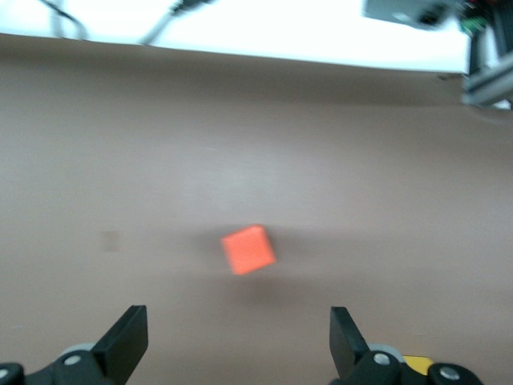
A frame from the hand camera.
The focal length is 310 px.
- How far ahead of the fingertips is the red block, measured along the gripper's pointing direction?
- about 9.3 inches
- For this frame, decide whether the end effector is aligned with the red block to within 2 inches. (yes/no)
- yes
